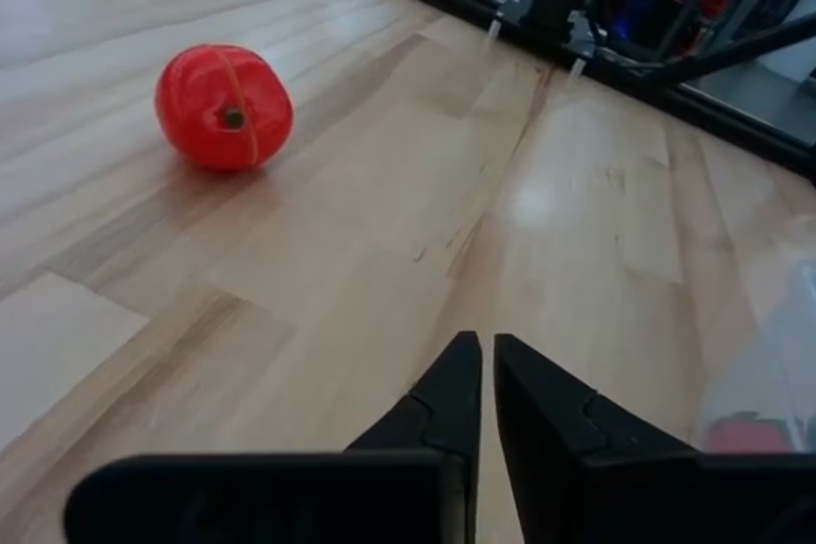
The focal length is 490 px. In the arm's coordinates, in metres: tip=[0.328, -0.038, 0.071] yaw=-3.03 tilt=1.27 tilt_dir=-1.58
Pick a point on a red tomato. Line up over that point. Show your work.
Red tomato: at (222, 105)
Spot straight below the gripper: (387, 514)
Offset right in the picture: about -0.103 m
Offset up in the picture: about 0.141 m
Picture right, in the arm's axes = (cos(yaw), sin(yaw)) = (cos(-3.03), sin(-3.03)) = (-0.994, -0.111)
Picture up, in the arm's axes = (-sin(yaw), cos(yaw)) = (0.111, -0.994)
Move = offset right * picture right + offset up * picture up = -0.103 * (-0.994, -0.111) + 0.141 * (0.111, -0.994) = (0.118, -0.129) m
Goal = tip + move = (0.328, -0.038) + (0.118, -0.129) = (0.446, -0.167) m
Length of the move = sqrt(0.118^2 + (-0.129)^2) = 0.175 m
Lined up already (within 0.02 m)? 0.175 >= 0.02, so no
